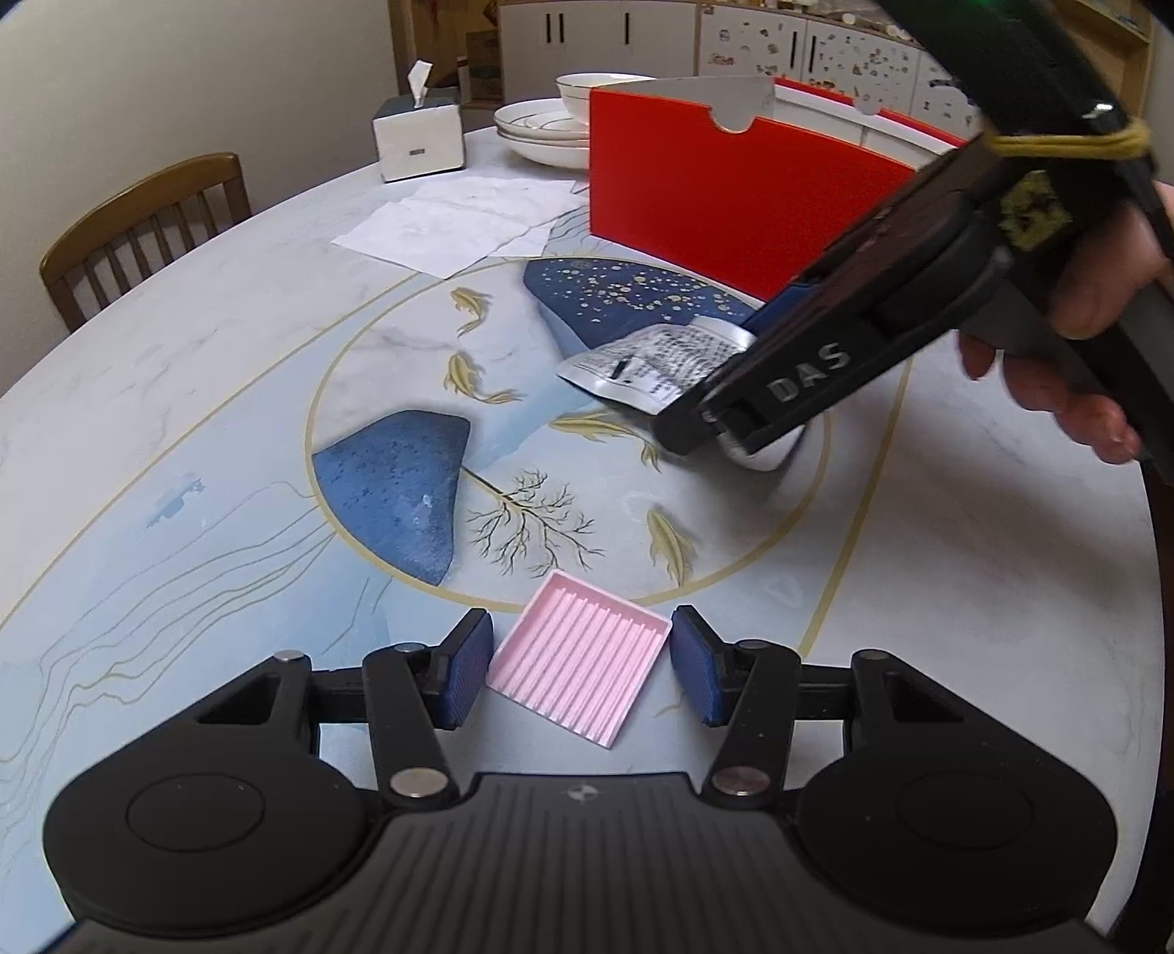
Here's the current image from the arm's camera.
Does the pink ridged tray at (577, 657) measure wider than 1in across? Write 1 for yes and 0 for no.
1
Work out how far the pink ridged tray at (577, 657) is from the camera's viewpoint. (in inches) Number only.
6.2
